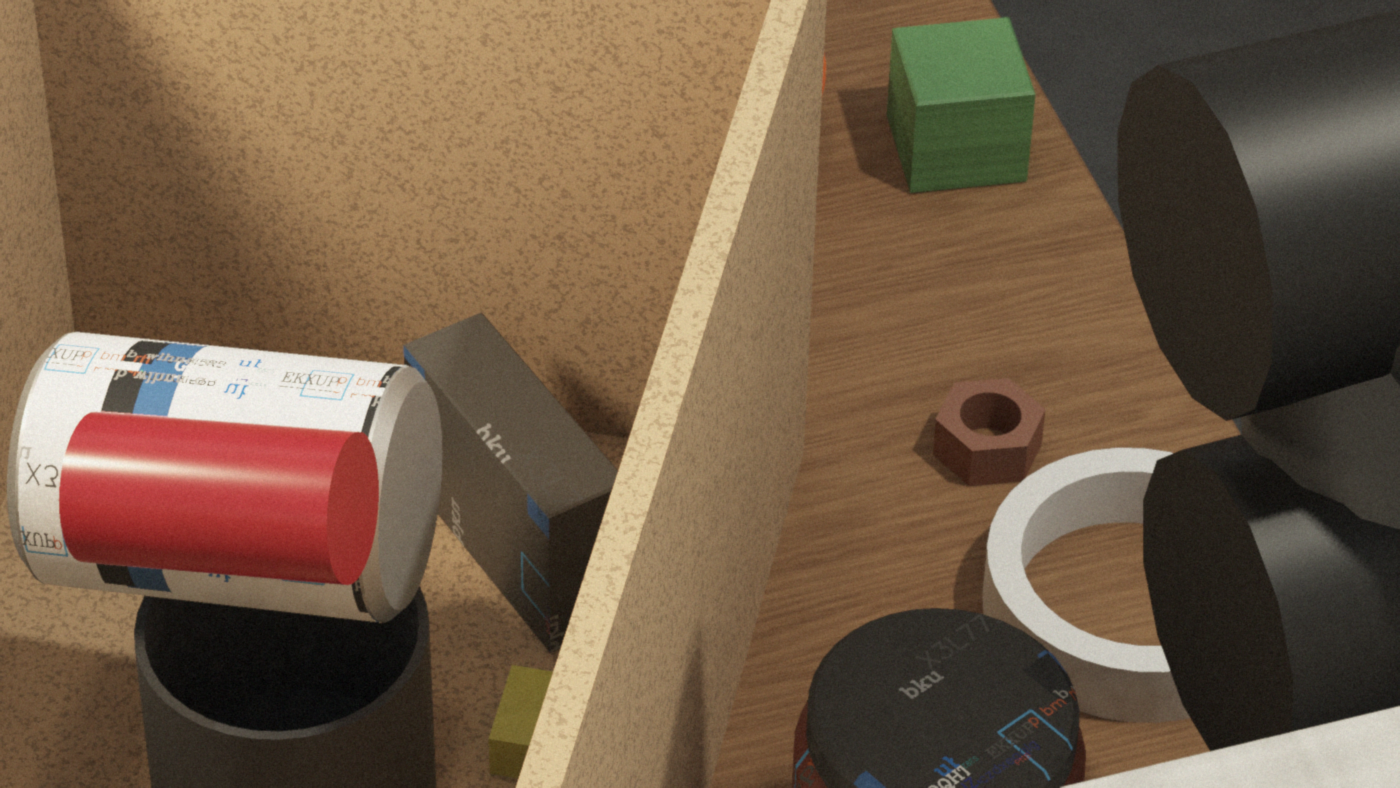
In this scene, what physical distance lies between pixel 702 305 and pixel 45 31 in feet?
0.986

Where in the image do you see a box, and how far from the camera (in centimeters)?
(514,472), 126.4 centimeters

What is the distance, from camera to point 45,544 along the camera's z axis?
1.169 meters

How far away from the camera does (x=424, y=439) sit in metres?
1.186

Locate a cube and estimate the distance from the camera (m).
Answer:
[960, 104], 1.431 m

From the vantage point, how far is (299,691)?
1.278 meters

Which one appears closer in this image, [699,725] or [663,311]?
[699,725]

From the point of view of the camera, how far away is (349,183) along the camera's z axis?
131.1cm

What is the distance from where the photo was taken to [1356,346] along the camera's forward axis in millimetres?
1013

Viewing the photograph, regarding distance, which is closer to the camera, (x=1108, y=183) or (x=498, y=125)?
(x=498, y=125)

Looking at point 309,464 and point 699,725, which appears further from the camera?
point 699,725

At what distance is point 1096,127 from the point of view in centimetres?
268.9

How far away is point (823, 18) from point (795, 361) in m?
0.125

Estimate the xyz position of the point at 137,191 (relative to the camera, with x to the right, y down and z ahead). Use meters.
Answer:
(-0.183, -0.066, 1.334)

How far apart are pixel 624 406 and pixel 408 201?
0.342 ft

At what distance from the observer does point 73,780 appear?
1256 millimetres

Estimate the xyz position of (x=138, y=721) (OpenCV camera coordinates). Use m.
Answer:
(-0.174, 0.102, 1.273)

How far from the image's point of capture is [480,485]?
1292 mm

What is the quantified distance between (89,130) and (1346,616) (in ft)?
1.562
